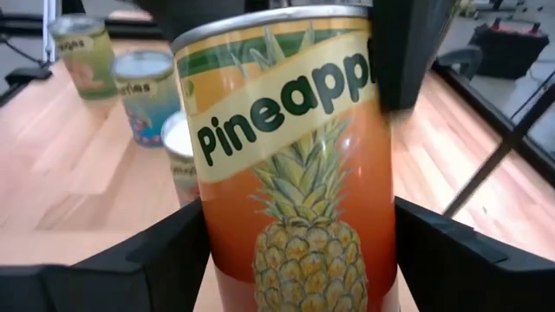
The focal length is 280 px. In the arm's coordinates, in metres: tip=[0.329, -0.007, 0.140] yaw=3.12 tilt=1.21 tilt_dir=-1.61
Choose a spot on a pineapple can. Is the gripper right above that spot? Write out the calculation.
Pineapple can: at (294, 156)
Where the gripper would land: (303, 206)
Gap right in the image ≈ -0.009 m
Gap up in the image ≈ -0.016 m (measured in the arm's xy plane; from this camera angle, the point appears above the landing spot)
Image right, in the arm's axes = (cos(yaw), sin(yaw)) = (cos(3.12), sin(3.12)) = (-1.000, 0.022)
Image up, in the arm's axes = (-sin(yaw), cos(yaw)) = (-0.022, -1.000)
Move = gap right × image right + gap up × image up = -0.009 × (-1.000, 0.022) + (-0.016) × (-0.022, -1.000) = (0.009, 0.016) m
Goal = tip + move = (0.329, -0.007) + (0.009, 0.016) = (0.338, 0.009) m
Length of the move = √(0.009² + 0.016²) = 0.018 m
Lined up (within 0.02 m)? 0.018 < 0.02, so yes
